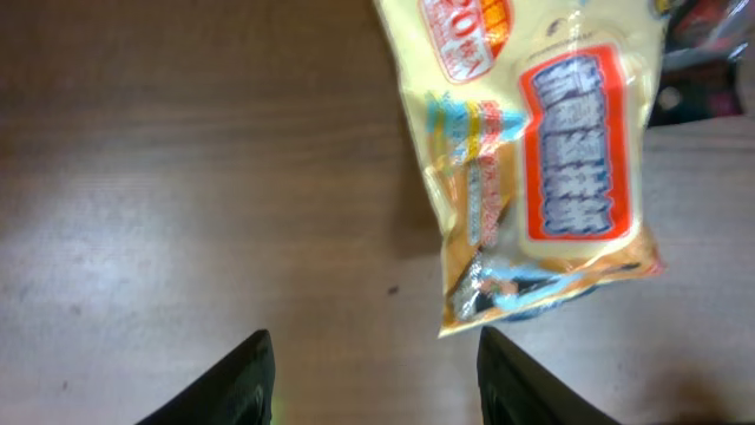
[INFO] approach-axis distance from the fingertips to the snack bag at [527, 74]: 103 mm.
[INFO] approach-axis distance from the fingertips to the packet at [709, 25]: 104 mm.
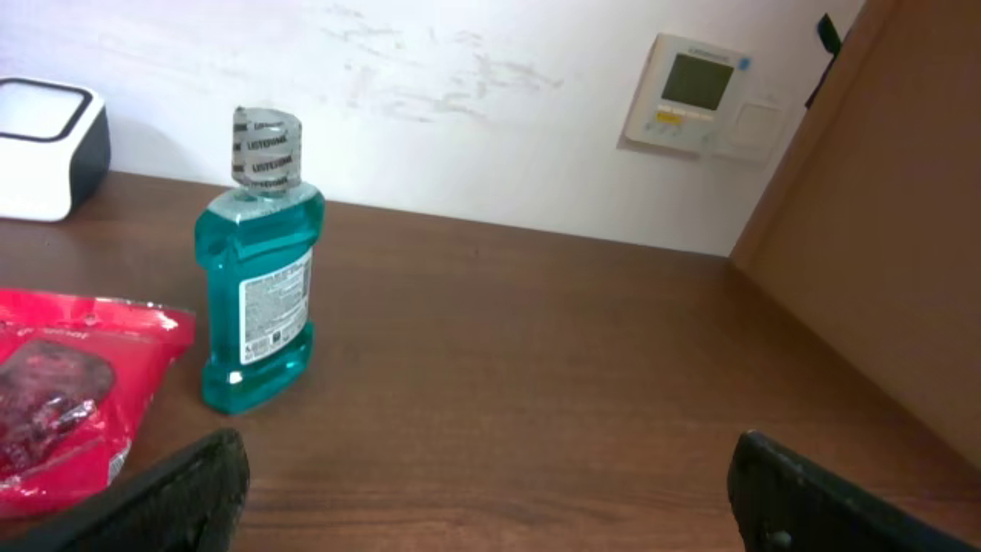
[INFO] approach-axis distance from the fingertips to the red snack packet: 153 mm.
